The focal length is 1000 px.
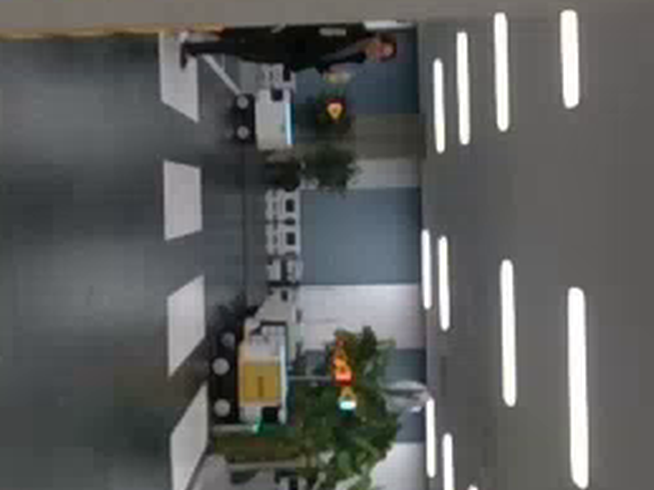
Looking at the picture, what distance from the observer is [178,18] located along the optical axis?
263.6 cm

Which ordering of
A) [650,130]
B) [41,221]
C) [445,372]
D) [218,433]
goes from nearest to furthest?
1. [41,221]
2. [650,130]
3. [218,433]
4. [445,372]

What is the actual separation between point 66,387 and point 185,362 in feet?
10.690

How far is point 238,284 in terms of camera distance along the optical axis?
36.294 feet

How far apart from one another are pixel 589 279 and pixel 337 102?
5471mm

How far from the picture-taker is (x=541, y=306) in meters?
7.780

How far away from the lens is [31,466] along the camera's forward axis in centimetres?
355.2

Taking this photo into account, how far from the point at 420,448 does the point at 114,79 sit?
7630mm

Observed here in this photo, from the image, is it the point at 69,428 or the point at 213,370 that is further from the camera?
the point at 213,370

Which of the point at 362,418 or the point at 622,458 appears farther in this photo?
the point at 362,418

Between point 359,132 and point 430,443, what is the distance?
3.662 meters

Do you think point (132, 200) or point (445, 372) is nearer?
point (132, 200)

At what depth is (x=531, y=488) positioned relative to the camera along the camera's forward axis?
8.332 metres

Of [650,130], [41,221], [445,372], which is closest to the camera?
[41,221]

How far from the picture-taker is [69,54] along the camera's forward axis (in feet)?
13.852

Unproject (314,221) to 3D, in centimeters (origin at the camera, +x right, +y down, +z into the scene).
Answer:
(-16.4, -28.5, 1155.6)

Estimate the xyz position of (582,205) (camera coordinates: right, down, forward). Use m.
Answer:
(1.611, -0.256, 6.496)

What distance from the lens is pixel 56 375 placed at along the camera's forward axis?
391.8 cm

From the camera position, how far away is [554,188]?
23.548 ft

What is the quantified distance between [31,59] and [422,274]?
8.218 m

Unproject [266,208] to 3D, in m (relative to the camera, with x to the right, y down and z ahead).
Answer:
(-0.728, -0.436, 11.685)

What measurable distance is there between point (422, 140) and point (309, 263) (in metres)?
1.921

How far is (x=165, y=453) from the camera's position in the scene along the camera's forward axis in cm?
639.0
